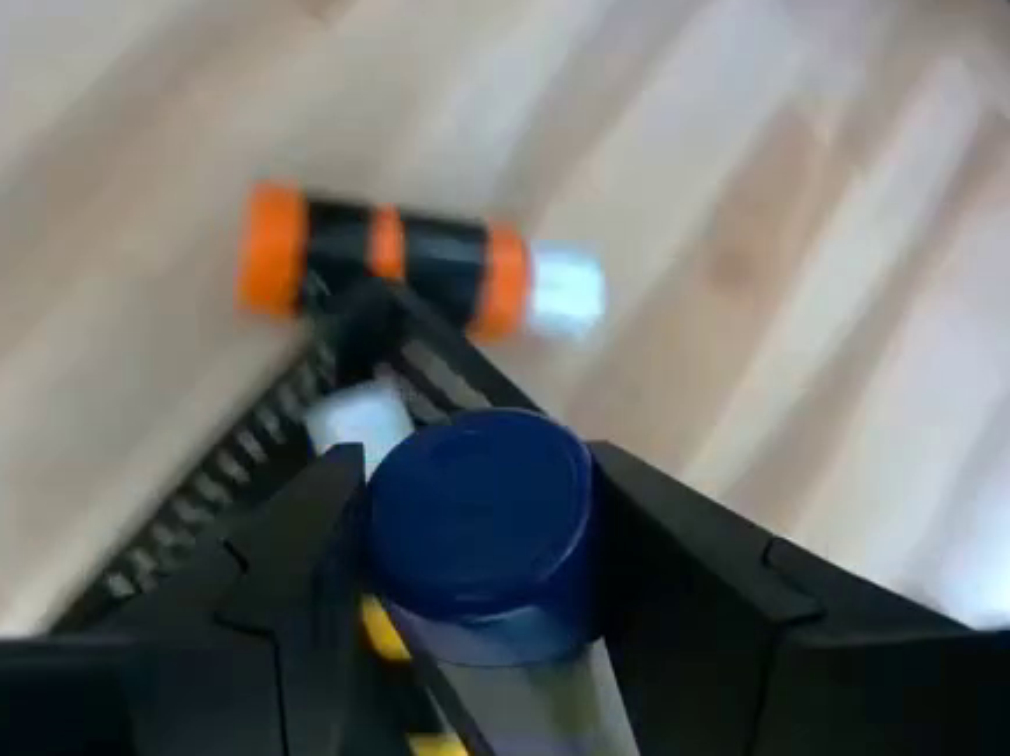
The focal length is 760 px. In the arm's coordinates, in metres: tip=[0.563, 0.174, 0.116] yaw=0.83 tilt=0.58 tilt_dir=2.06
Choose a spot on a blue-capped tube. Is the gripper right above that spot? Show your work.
Blue-capped tube: at (473, 519)
Spot straight below the gripper: (488, 488)
Offset right in the picture ≈ -0.008 m
Offset up in the picture ≈ -0.005 m
Picture right, in the arm's axes = (cos(yaw), sin(yaw)) = (cos(0.83), sin(0.83)) = (0.675, 0.738)
Picture up, in the arm's axes = (-sin(yaw), cos(yaw)) = (-0.738, 0.675)
Move = offset right * picture right + offset up * picture up = -0.008 * (0.675, 0.738) + (-0.005) * (-0.738, 0.675) = (-0.002, -0.009) m
New position = tip + move = (0.563, 0.174) + (-0.002, -0.009) = (0.561, 0.165) m
Length of the move = sqrt((-0.002)^2 + (-0.009)^2) = 0.009 m
Lined up (within 0.02 m)? 0.009 < 0.02, so yes
